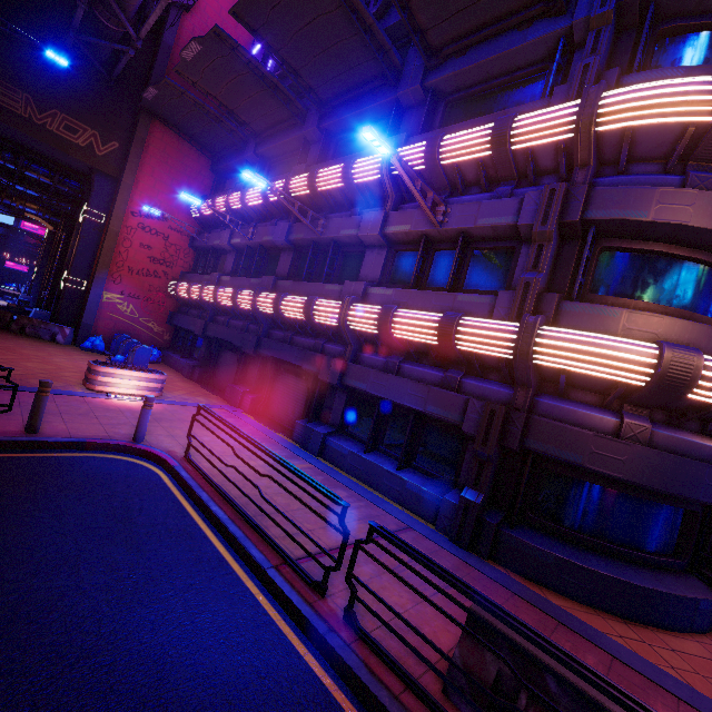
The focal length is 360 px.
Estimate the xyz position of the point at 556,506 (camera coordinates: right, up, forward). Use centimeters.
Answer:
(410, -308, 728)

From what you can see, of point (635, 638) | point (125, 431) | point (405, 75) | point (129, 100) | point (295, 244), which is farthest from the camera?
point (129, 100)

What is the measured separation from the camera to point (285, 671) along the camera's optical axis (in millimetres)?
3695

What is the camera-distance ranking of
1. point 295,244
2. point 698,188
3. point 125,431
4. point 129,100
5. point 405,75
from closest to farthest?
1. point 698,188
2. point 125,431
3. point 405,75
4. point 295,244
5. point 129,100

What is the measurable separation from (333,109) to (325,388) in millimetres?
10837

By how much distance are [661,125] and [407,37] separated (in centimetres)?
1005

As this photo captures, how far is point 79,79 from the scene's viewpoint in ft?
59.0

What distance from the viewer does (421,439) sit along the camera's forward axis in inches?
368

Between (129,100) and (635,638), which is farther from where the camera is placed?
(129,100)

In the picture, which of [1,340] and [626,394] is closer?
[626,394]

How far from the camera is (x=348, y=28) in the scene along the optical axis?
10688 millimetres

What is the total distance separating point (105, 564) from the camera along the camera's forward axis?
14.6 ft

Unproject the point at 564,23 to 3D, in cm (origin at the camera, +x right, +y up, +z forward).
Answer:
(480, 764, 820)

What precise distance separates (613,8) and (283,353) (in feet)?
39.3

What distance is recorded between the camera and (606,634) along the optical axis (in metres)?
5.60

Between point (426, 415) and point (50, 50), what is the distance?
2284 cm

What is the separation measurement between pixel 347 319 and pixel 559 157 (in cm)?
622

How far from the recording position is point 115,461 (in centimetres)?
730

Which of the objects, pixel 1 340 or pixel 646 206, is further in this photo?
pixel 1 340

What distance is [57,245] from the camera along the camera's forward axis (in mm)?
25109

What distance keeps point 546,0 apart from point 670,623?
13.3 metres

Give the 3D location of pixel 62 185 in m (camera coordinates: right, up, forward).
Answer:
(-17.28, 10.07, 20.98)

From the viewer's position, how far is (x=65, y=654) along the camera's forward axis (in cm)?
326
